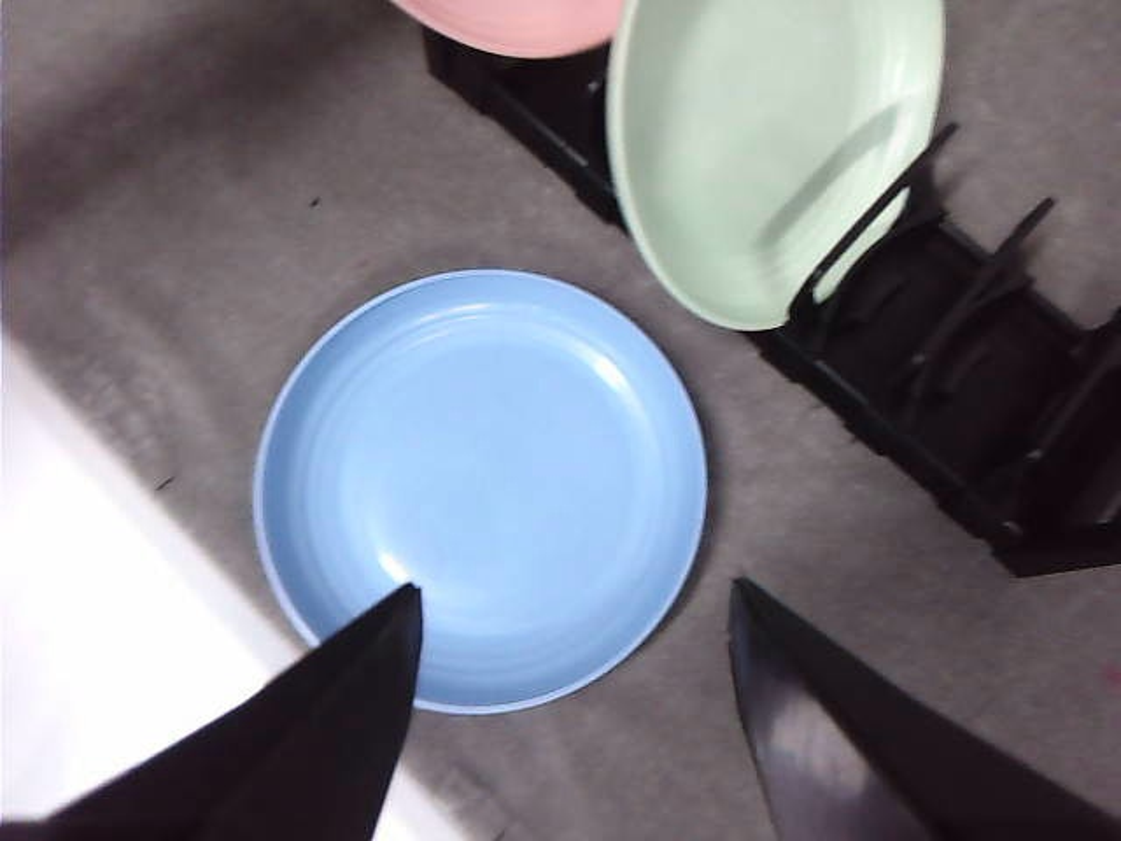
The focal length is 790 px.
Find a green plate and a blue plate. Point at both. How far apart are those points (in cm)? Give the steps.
Green plate: pixel (762, 148), depth: about 37.6 cm
Blue plate: pixel (482, 482), depth: about 37.3 cm
Difference in the image plane: about 20.7 cm
Depth difference = 37.6 - 37.3 = 0.3 cm
Distance = sqrt(difference in the image plane^2 + depth difference^2) = sqrt(20.7^2 + 0.3^2) = 20.7 cm
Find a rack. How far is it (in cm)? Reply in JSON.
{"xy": [946, 375], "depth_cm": 39.0}
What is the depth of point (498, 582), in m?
0.362
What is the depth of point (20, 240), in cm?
40.1
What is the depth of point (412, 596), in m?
0.114
